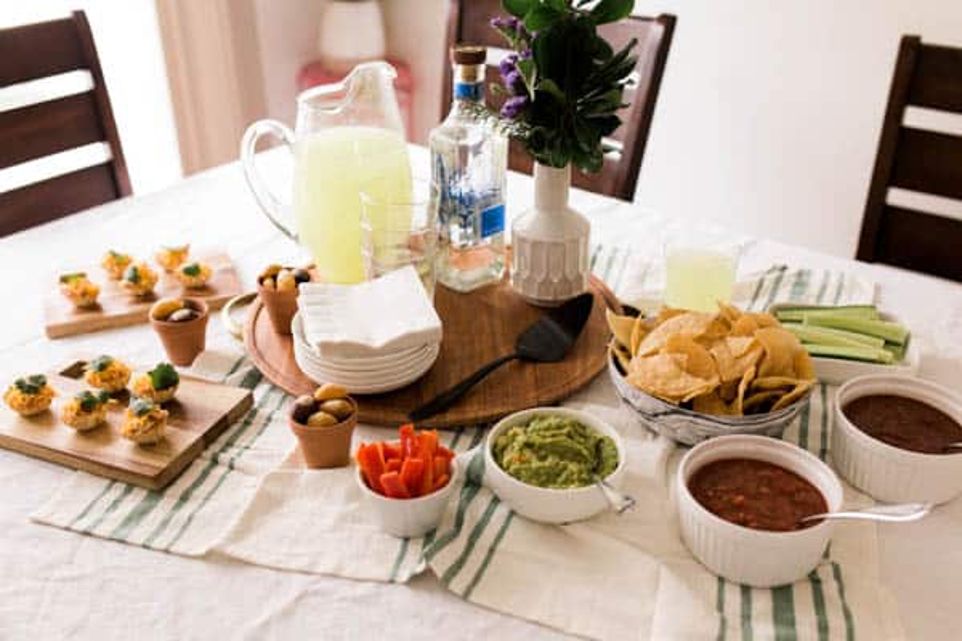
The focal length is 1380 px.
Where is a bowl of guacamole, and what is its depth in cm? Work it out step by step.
Position in the image: (553, 463)
Opposite edges: (485, 460), (624, 465)
Span in pixels = sqrt((624 - 485)^2 + (465 - 460)^2) = 139 px
Actual span: about 12.4 cm
Depth = focal length * actual span / span in pixels = 1380 * 12.4 / 139 = 123.1 cm
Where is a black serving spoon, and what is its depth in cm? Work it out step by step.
Position in the image: (526, 348)
Opposite edges: (411, 419), (594, 303)
Span in pixels = sqrt((594 - 411)^2 + (419 - 303)^2) = 217 px
Actual span: about 22.9 cm
Depth = focal length * actual span / span in pixels = 1380 * 22.9 / 217 = 145.6 cm
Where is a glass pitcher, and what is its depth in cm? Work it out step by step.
Position in the image: (337, 165)
Opposite edges: (321, 278), (366, 63)
Span in pixels = sqrt((366 - 321)^2 + (278 - 63)^2) = 220 px
Actual span: about 24.4 cm
Depth = focal length * actual span / span in pixels = 1380 * 24.4 / 220 = 153.1 cm
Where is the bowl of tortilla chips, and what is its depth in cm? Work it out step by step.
Position in the image: (709, 372)
Opposite edges: (608, 359), (813, 385)
Span in pixels = sqrt((813 - 608)^2 + (385 - 359)^2) = 207 px
Actual span: about 19.3 cm
Depth = focal length * actual span / span in pixels = 1380 * 19.3 / 207 = 128.7 cm
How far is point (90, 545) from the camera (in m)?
1.21
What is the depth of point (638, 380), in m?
1.29
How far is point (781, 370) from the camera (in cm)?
129.0
